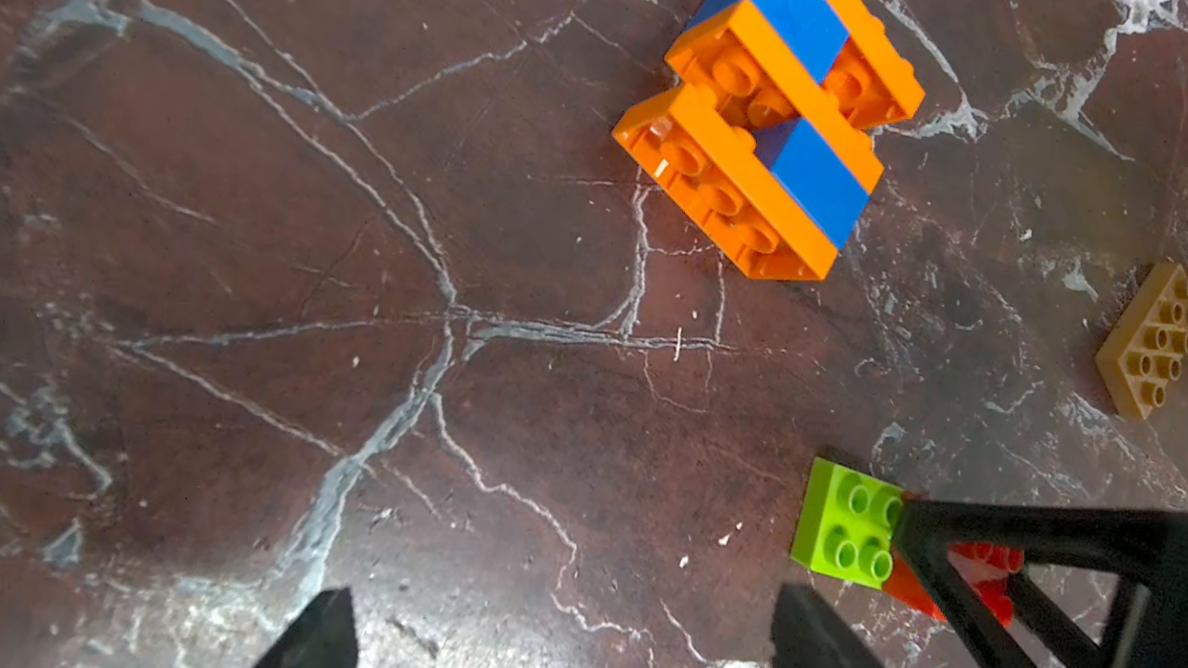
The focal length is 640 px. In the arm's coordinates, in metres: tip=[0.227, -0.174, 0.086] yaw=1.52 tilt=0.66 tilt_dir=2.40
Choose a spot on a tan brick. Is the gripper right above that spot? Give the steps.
Tan brick: at (1152, 339)
Going straight down, the gripper lands at: (429, 469)
Gap right in the image ≈ 0.308 m
Gap up in the image ≈ 0.019 m
Image right, in the arm's axes = (cos(yaw), sin(yaw)) = (cos(1.52), sin(1.52)) = (0.051, 0.999)
Image up, in the arm's axes = (-sin(yaw), cos(yaw)) = (-0.999, 0.051)
Move = gap right × image right + gap up × image up = 0.308 × (0.051, 0.999) + 0.019 × (-0.999, 0.051) = (-0.003, 0.309) m
Target = tip + move = (0.227, -0.174) + (-0.003, 0.309) = (0.224, 0.135) m
Length of the move = √((-0.003)² + 0.309²) = 0.309 m
Lined up (within 0.02 m)? 0.309 ≥ 0.02, so no
